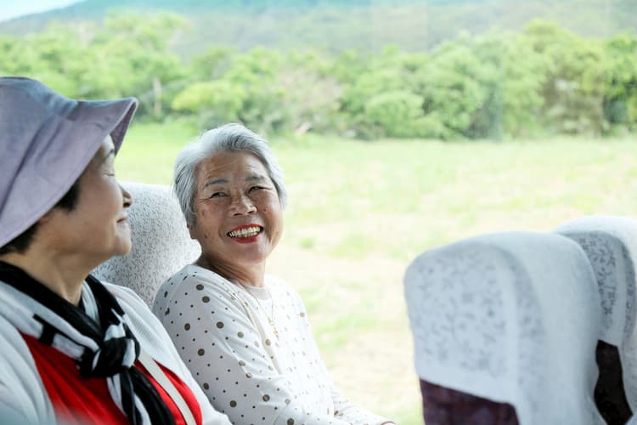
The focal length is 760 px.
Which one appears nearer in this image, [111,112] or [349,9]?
[111,112]

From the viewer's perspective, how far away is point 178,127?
550 centimetres

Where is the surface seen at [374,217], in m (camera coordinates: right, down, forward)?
(0.40, 0.03, 5.35)

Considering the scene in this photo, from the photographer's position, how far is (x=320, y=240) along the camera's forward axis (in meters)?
5.18

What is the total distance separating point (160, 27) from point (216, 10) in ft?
1.37

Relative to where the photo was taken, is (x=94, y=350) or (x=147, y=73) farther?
(x=147, y=73)

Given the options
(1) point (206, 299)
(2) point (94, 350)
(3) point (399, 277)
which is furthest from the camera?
(3) point (399, 277)

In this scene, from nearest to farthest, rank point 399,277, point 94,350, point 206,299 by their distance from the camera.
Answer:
point 94,350, point 206,299, point 399,277

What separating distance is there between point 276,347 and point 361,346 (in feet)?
10.5

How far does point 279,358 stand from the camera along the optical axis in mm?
1504

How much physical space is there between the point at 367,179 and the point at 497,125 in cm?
101

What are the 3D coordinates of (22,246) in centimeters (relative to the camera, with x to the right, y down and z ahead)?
(-41, 5, 104)

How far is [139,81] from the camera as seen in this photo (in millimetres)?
5527

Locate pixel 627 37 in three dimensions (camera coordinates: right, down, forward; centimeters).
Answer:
(215, -121, 527)

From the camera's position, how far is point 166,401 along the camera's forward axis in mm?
1174

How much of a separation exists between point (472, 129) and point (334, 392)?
4066 millimetres

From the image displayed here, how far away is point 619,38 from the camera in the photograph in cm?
526

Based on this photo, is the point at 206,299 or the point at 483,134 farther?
the point at 483,134

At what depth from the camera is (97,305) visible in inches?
45.8

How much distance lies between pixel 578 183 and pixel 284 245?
210 centimetres

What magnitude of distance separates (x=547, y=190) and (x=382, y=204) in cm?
115

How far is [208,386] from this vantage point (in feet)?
4.54

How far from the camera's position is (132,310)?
4.19 ft
